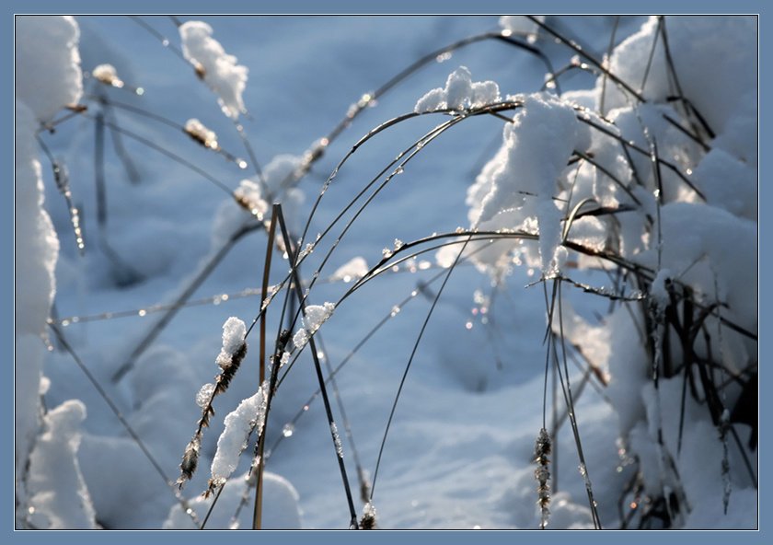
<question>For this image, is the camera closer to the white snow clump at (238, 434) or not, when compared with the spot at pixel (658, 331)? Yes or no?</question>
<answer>Yes</answer>
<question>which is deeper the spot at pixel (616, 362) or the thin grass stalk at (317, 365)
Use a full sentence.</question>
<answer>Looking at the spot at pixel (616, 362) and the thin grass stalk at (317, 365), the one further back is the spot at pixel (616, 362).</answer>
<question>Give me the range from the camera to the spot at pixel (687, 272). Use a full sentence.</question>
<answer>Relative to the camera, the spot at pixel (687, 272) sits at a depth of 50.3 centimeters.</answer>
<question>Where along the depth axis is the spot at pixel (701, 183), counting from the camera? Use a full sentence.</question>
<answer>The spot at pixel (701, 183) is at a depth of 52.5 centimeters.</answer>
